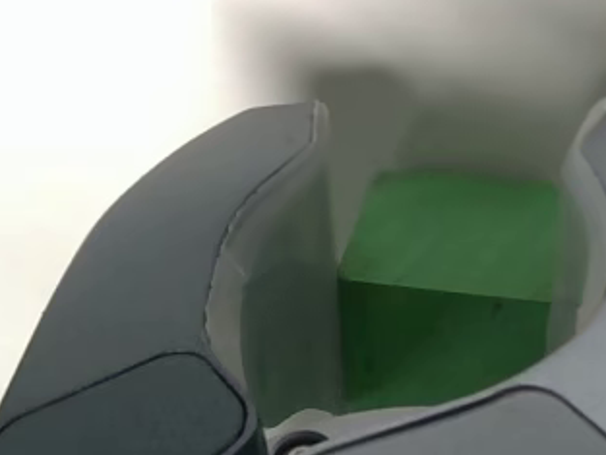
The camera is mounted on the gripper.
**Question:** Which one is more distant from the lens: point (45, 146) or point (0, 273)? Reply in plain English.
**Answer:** Point (0, 273) is the more distant one.

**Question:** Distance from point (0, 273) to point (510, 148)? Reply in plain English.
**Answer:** That's roughly 15.7 centimetres.

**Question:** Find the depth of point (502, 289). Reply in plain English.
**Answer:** It's about 12.1 centimetres away.

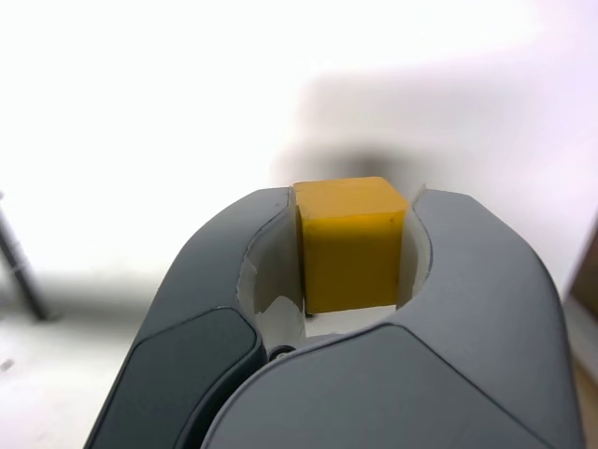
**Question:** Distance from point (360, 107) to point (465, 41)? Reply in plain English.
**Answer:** That's roughly 7.8 centimetres.

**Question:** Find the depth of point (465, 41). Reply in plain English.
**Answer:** It's about 23.7 centimetres away.

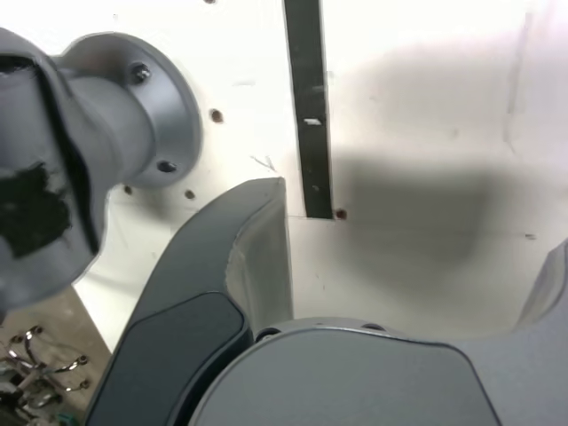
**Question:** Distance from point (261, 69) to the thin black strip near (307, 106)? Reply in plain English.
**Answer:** That's roughly 3.4 centimetres.

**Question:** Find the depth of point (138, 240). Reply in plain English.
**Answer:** It's about 31.1 centimetres away.

